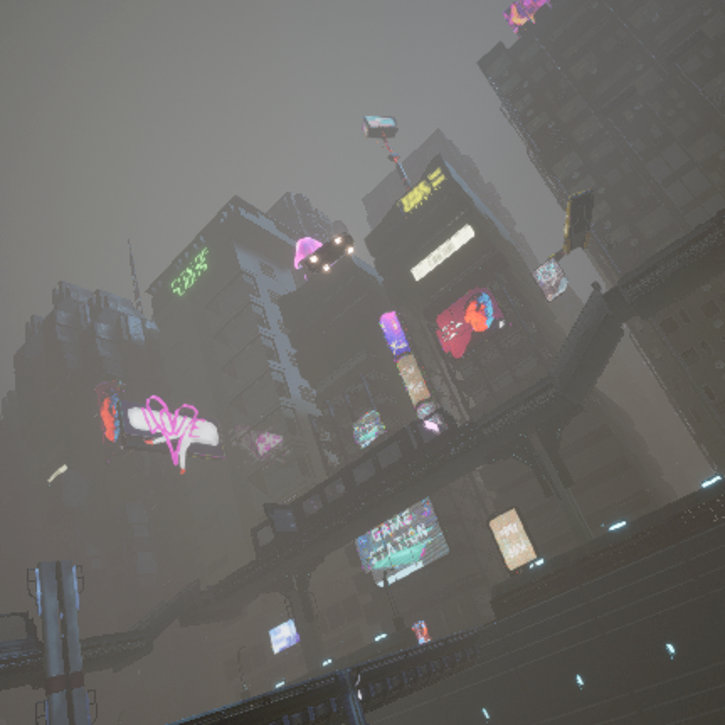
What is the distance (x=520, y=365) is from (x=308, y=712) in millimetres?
35239

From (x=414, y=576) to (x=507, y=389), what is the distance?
19.9 m

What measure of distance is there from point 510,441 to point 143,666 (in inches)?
2614

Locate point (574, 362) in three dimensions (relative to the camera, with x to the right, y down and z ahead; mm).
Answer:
(13921, 79, 34082)

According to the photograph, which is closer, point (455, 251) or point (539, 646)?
point (539, 646)

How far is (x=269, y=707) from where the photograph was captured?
759 inches

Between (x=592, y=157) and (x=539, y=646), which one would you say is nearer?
(x=539, y=646)

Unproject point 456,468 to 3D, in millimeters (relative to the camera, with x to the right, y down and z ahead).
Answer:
(7229, 8154, 39663)

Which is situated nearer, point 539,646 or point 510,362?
point 539,646

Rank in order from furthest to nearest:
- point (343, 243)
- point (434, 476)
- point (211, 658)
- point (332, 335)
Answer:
1. point (211, 658)
2. point (332, 335)
3. point (343, 243)
4. point (434, 476)

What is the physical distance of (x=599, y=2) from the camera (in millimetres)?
52573

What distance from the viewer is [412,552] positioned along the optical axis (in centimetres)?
4837

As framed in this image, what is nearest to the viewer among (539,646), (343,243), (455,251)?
(539,646)

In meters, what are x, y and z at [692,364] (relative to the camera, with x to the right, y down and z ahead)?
(24.29, 0.15, 37.35)

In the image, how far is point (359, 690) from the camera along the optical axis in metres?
23.0

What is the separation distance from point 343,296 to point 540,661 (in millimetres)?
43978

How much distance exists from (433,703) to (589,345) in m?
25.7

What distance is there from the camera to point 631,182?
45660mm

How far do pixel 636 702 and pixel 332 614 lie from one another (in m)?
38.6

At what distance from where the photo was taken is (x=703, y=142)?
140ft

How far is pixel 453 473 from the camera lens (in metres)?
40.4

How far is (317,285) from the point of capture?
219 feet

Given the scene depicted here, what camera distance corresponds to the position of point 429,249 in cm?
5701
